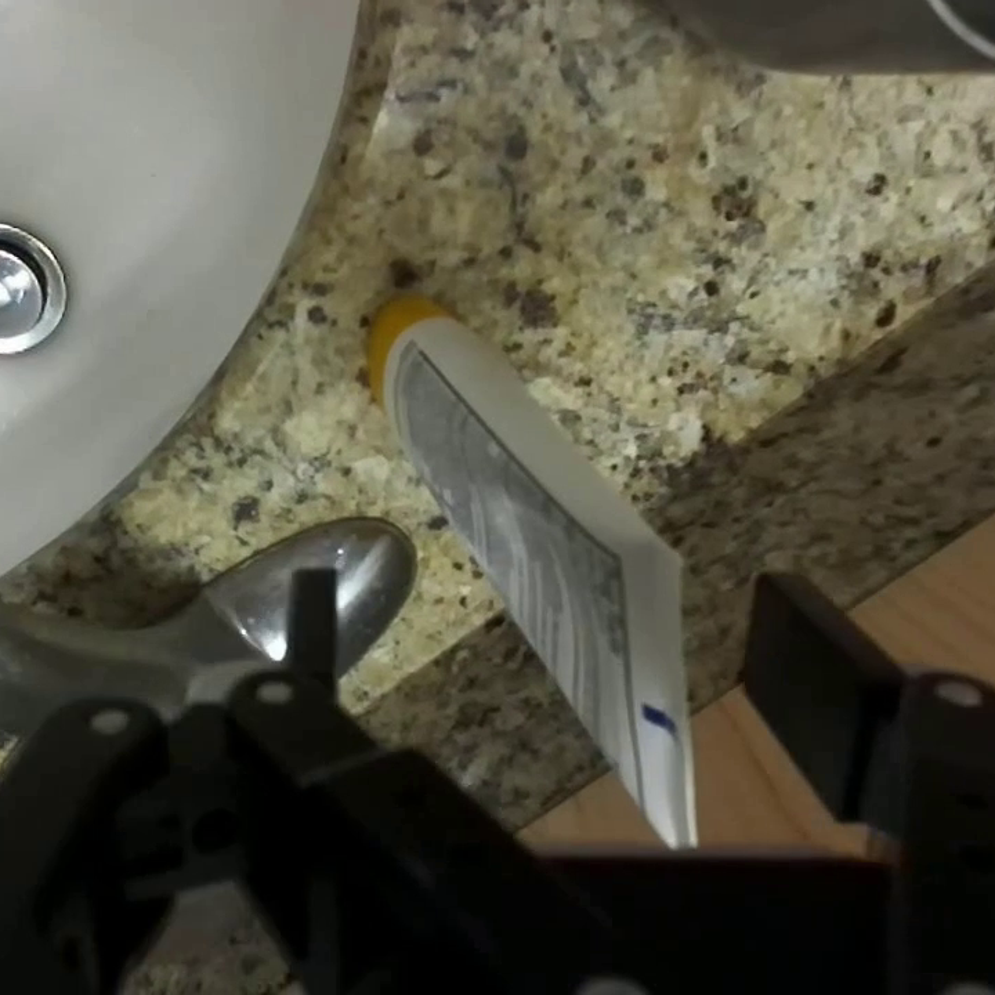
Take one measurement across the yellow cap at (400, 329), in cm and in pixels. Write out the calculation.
Real size: about 2.4 cm
Edges: (368, 369), (426, 299)
Size in the image = sqrt((426 - 368)^2 + (369 - 299)^2) = 91 px
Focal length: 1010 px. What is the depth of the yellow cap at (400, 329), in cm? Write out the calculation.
Depth = focal length * real size / size in the image = 1010 * 2.4 / 91 = 26.6 cm
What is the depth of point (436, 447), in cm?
21.5
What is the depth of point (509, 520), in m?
0.184
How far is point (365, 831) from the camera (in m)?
0.090
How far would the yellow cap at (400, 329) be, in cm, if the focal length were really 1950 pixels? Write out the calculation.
Depth = focal length * real size / size in the image = 1950 * 2.4 / 91 = 51.4 cm
